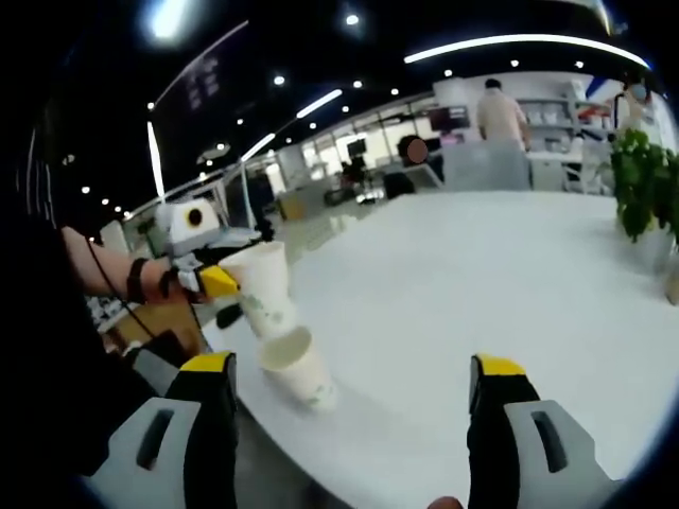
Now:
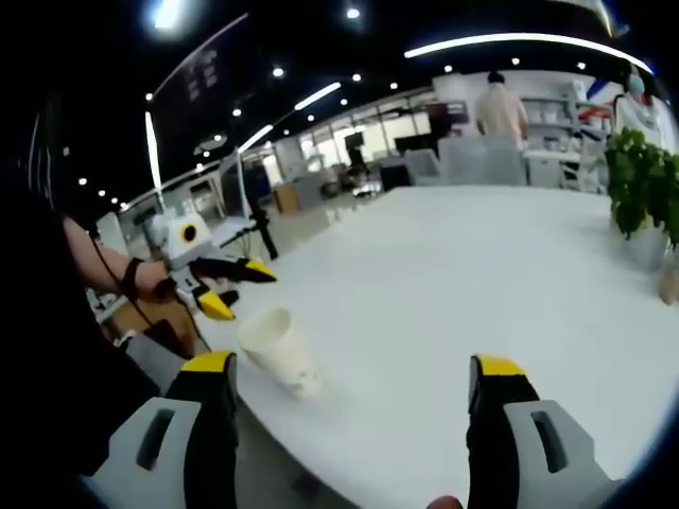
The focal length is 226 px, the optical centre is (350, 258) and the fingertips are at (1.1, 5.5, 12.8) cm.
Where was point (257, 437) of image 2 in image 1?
[264, 449]
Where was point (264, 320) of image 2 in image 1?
[273, 333]
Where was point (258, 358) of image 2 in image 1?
[269, 375]
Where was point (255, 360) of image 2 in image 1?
[265, 376]
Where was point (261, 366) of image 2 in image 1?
[272, 382]
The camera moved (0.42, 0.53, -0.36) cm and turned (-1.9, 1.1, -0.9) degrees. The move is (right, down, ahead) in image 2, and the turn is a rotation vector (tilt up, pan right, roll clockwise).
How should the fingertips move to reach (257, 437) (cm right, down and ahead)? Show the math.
Same point in image 1: (264, 449)
Lens distortion: too large to triangulate
Depth ≈ 20.4 cm
Right of the camera ≈ -12.2 cm
Down from the camera ≈ 23.3 cm
Offset = (right, down, depth) - fingertips = (-12.2, 23.3, 20.4) - (1.1, 5.5, 12.8) = (-13.3, 17.8, 7.6) cm
Between the fingers? no
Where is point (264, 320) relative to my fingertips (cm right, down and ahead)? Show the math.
Same point in image 1: (273, 333)
Lens distortion: small
With the camera's turn undone = (273, 333) rotated by (1.9, -1.1, 0.9) degrees = (268, 324)
Disparity in x = 268 - 264 = 4 px, too small to triangulate
Depth ≈ 26.1 cm
Right of the camera ≈ -10.8 cm
Down from the camera ≈ 7.9 cm
Offset = (right, down, depth) - fingertips = (-10.8, 7.9, 26.1) - (1.1, 5.5, 12.8) = (-11.9, 2.4, 13.3) cm
Between the fingers? no
